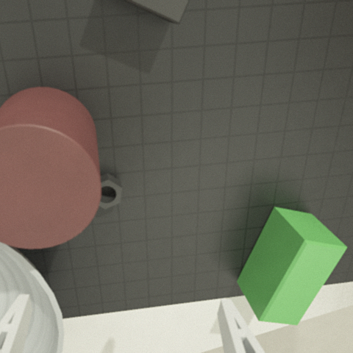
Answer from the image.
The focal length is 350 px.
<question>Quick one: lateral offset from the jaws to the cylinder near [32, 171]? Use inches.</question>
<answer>1.3 in to the left or so.</answer>
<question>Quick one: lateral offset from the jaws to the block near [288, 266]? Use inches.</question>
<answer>3.5 in to the right or so.</answer>
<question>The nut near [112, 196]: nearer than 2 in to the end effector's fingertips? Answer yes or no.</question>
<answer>no</answer>
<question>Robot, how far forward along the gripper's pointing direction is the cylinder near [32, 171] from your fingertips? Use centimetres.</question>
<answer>Something like 2.2 cm.</answer>
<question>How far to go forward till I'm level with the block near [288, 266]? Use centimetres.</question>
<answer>Close to 5.0 cm.</answer>
